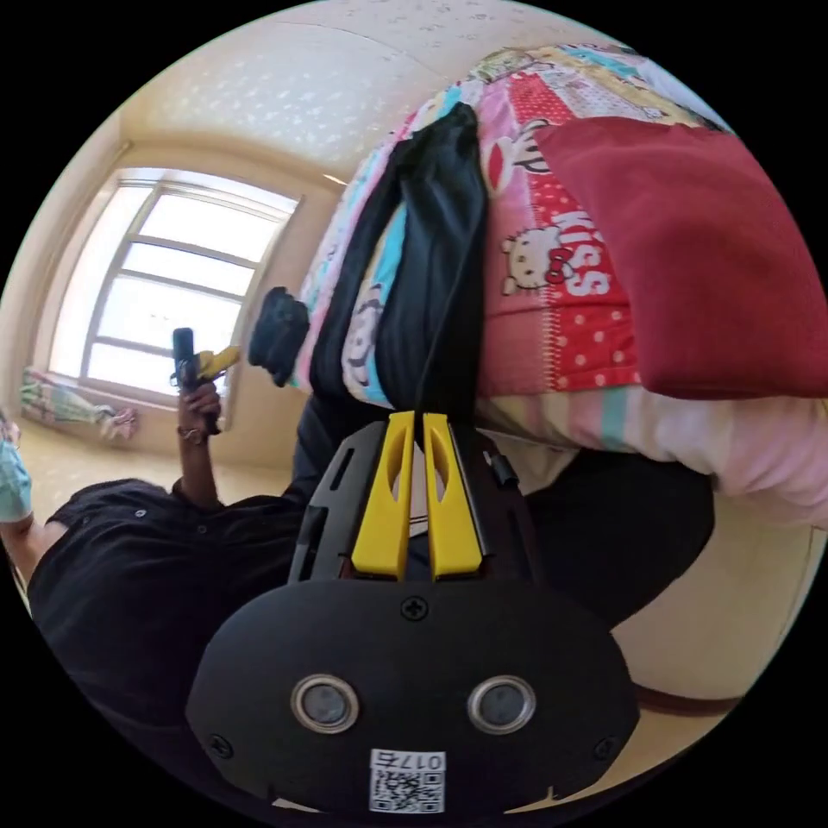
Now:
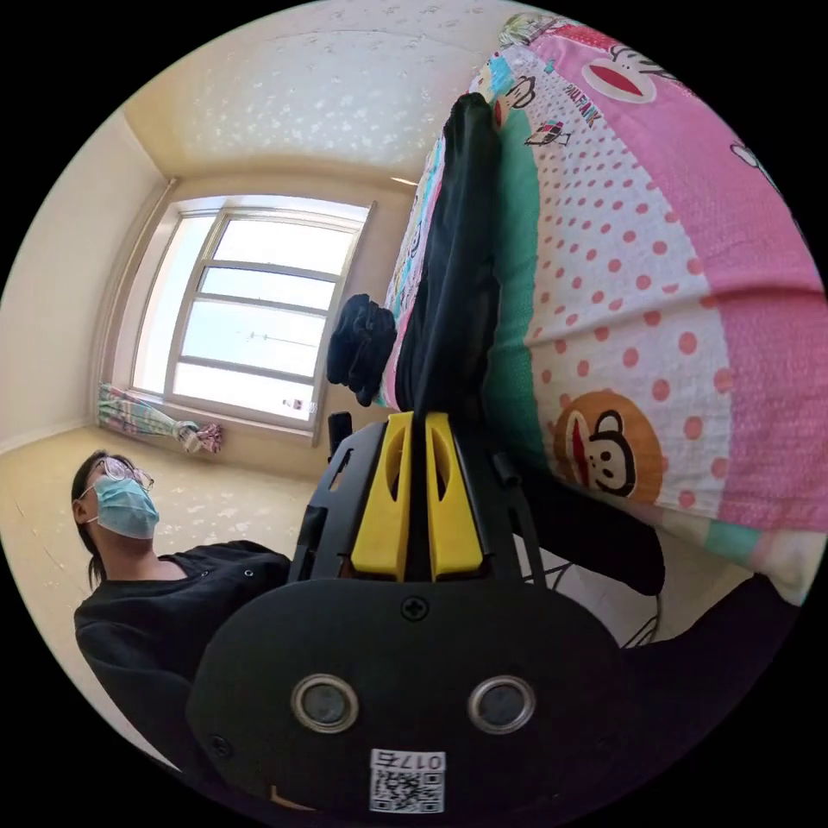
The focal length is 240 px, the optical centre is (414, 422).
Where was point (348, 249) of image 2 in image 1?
[271, 238]
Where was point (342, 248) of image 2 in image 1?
[266, 237]
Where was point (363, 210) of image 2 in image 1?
[292, 202]
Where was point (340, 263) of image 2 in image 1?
[261, 251]
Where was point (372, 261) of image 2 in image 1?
[292, 253]
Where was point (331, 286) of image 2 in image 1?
[250, 273]
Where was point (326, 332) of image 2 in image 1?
[241, 318]
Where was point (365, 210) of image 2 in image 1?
[293, 202]
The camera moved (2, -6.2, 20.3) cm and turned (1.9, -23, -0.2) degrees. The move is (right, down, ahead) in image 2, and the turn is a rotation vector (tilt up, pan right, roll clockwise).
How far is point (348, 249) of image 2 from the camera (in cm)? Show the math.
Match in image 1: (271, 238)
Lens distortion: too large to triangulate
Depth ≈ 159.4 cm
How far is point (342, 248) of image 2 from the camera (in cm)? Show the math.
Match in image 1: (266, 237)
Lens distortion: too large to triangulate
Depth ≈ 162.1 cm
